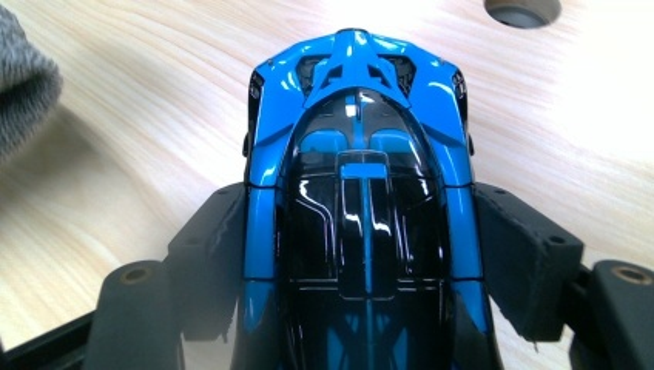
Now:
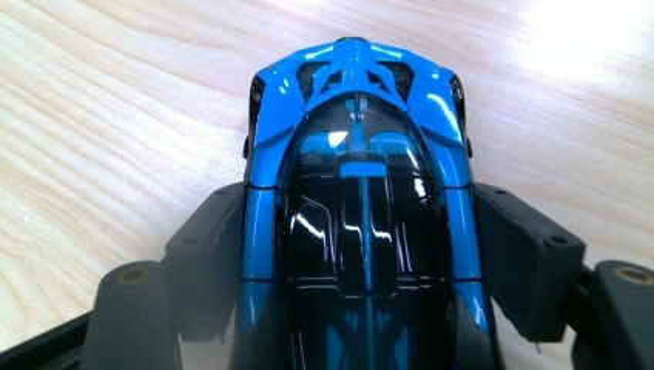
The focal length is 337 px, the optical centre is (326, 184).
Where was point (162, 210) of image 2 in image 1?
hidden
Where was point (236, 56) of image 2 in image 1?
hidden
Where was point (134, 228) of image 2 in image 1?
hidden
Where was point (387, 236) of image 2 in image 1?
moved
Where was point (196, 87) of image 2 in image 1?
hidden
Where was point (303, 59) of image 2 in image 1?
moved
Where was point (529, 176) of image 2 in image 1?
[631, 244]
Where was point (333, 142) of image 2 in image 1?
moved
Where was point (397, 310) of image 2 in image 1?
moved
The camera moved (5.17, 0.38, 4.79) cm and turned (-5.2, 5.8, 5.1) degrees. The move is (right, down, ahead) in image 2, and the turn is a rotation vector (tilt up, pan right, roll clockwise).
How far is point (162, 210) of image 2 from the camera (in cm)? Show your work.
Same point in image 1: hidden, so can't triangulate
Depth ≈ 11.7 cm
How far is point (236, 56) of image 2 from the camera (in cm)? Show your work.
Same point in image 1: hidden, so can't triangulate
Depth ≈ 14.2 cm
